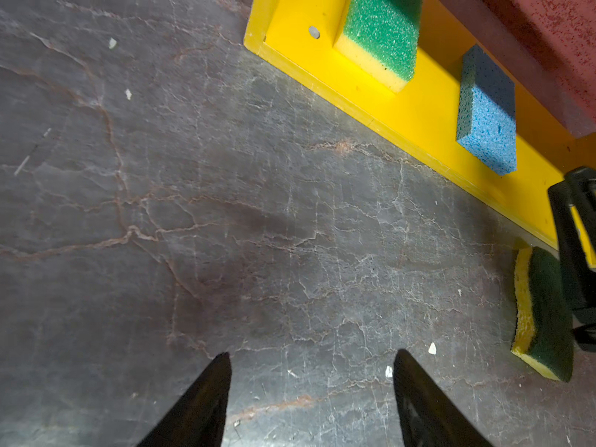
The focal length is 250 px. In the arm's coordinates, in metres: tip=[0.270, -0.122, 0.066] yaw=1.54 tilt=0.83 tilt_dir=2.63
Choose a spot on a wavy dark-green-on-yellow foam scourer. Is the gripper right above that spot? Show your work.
Wavy dark-green-on-yellow foam scourer: pixel (541, 313)
Where the gripper would land: (262, 339)
Gap right in the picture ≈ 0.273 m
Gap up in the picture ≈ 0.003 m
Picture right, in the arm's axes = (cos(yaw), sin(yaw)) = (cos(1.54), sin(1.54)) = (0.031, 1.000)
Picture up, in the arm's axes = (-sin(yaw), cos(yaw)) = (-1.000, 0.031)
Move = gap right * picture right + gap up * picture up = 0.273 * (0.031, 1.000) + 0.003 * (-1.000, 0.031) = (0.005, 0.273) m
New position = tip + move = (0.270, -0.122) + (0.005, 0.273) = (0.275, 0.151) m
Length of the move = sqrt(0.005^2 + 0.273^2) = 0.273 m
Lined up (within 0.02 m)? 0.273 >= 0.02, so no
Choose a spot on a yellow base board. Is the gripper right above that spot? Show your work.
Yellow base board: pixel (441, 101)
Where the gripper would land: (262, 339)
Gap right in the picture ≈ 0.172 m
Gap up in the picture ≈ 0.198 m
Picture right, in the arm's axes = (cos(yaw), sin(yaw)) = (cos(1.54), sin(1.54)) = (0.031, 1.000)
Picture up, in the arm's axes = (-sin(yaw), cos(yaw)) = (-1.000, 0.031)
Move = gap right * picture right + gap up * picture up = 0.172 * (0.031, 1.000) + 0.198 * (-1.000, 0.031) = (-0.193, 0.178) m
New position = tip + move = (0.270, -0.122) + (-0.193, 0.178) = (0.077, 0.056) m
Length of the move = sqrt((-0.193)^2 + 0.178^2) = 0.263 m
Lined up (within 0.02 m)? 0.263 >= 0.02, so no
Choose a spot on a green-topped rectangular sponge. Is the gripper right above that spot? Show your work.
Green-topped rectangular sponge: pixel (379, 34)
Where the gripper would land: (262, 339)
Gap right in the picture ≈ 0.075 m
Gap up in the picture ≈ 0.207 m
Picture right, in the arm's axes = (cos(yaw), sin(yaw)) = (cos(1.54), sin(1.54)) = (0.031, 1.000)
Picture up, in the arm's axes = (-sin(yaw), cos(yaw)) = (-1.000, 0.031)
Move = gap right * picture right + gap up * picture up = 0.075 * (0.031, 1.000) + 0.207 * (-1.000, 0.031) = (-0.205, 0.081) m
New position = tip + move = (0.270, -0.122) + (-0.205, 0.081) = (0.065, -0.041) m
Length of the move = sqrt((-0.205)^2 + 0.081^2) = 0.220 m
Lined up (within 0.02 m)? 0.220 >= 0.02, so no
